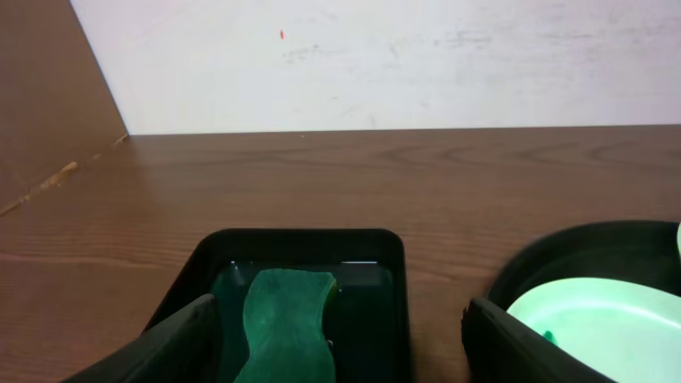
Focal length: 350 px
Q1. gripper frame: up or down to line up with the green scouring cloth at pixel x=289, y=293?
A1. down

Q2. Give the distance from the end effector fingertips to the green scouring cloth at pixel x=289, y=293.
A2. 18.9 cm

